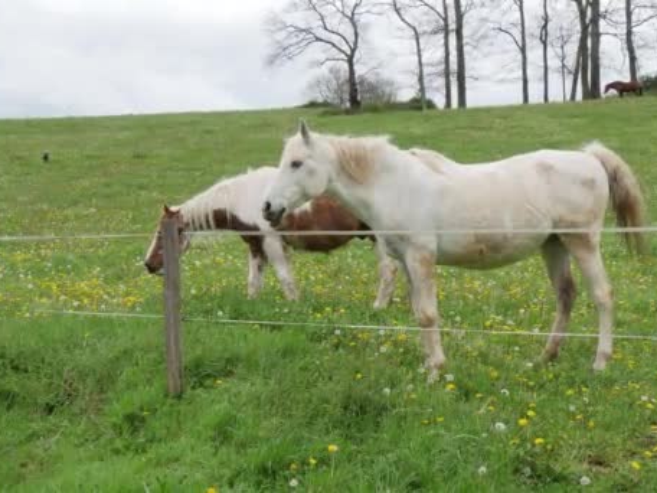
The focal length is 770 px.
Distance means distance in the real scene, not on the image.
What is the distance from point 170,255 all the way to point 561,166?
348 cm

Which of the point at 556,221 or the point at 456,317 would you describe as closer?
the point at 556,221

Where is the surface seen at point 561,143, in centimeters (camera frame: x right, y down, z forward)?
(734, -325, 2427)

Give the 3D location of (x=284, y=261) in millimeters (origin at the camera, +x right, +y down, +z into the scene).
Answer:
(-521, 179, 9109)

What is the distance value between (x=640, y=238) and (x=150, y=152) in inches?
897

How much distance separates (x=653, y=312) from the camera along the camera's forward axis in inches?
331

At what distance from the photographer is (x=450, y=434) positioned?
5.07m

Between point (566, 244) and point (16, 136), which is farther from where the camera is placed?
point (16, 136)

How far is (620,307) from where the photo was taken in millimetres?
8609

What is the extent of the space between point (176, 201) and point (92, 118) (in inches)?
1015

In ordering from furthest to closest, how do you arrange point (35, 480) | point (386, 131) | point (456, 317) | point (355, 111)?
point (355, 111) > point (386, 131) > point (456, 317) > point (35, 480)

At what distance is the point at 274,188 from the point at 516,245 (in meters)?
2.12

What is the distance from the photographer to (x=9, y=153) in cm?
2783

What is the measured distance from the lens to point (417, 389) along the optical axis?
5.86m

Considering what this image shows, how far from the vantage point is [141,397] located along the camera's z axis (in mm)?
5945

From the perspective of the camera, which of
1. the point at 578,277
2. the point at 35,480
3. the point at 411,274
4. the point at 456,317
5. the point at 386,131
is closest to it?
the point at 35,480

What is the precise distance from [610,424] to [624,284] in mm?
4753

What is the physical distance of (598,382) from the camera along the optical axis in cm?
620

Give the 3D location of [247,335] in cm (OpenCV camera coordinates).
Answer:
(-73, 79, 688)

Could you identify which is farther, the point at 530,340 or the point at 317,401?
the point at 530,340

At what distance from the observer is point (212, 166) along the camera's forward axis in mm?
24219

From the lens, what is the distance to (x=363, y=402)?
564cm

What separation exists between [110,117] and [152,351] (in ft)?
129
